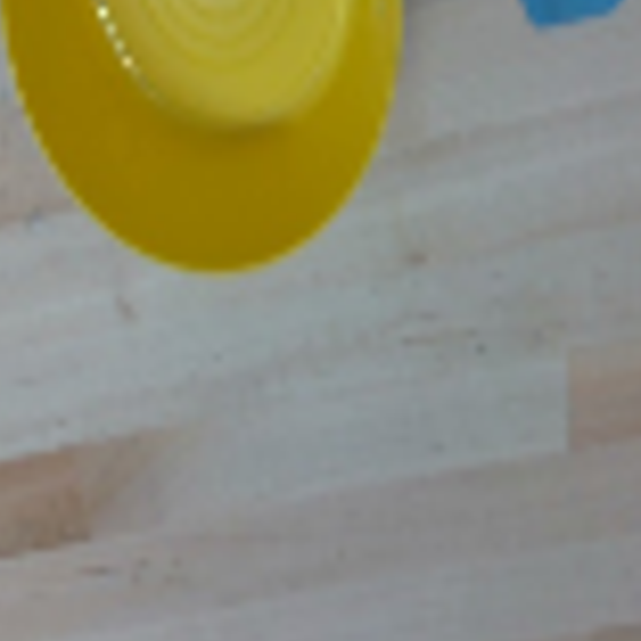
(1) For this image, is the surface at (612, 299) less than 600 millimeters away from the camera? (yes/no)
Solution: yes
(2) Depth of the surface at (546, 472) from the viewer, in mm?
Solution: 408 millimeters
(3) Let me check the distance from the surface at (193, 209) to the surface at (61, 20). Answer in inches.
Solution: 2.4 inches
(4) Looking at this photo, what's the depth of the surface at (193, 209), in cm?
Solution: 33.4 centimeters
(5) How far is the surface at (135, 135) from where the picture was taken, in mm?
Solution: 338 millimeters
